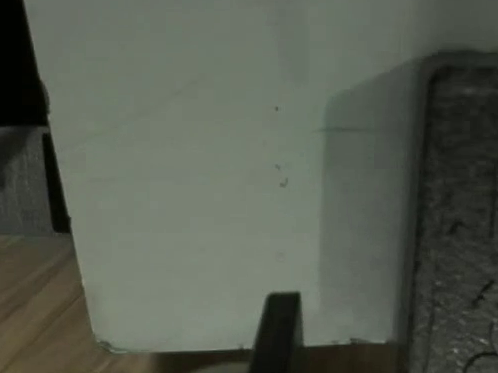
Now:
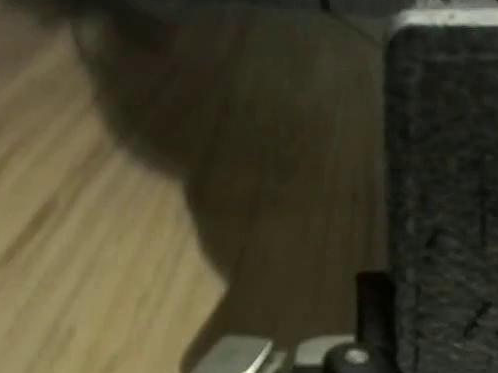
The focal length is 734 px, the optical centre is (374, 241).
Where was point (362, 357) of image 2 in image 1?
on the gripper
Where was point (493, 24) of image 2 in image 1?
moved
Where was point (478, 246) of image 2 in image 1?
moved
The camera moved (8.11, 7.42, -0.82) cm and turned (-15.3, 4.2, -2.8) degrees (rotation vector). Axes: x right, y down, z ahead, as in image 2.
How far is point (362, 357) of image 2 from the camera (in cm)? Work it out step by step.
Match in image 1: it moves with the camera, so can't triangulate
Depth by eye ≈ 12.2 cm
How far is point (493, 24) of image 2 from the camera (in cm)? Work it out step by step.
Match in image 1: it moved, so can't triangulate
Depth by eye ≈ 13.8 cm
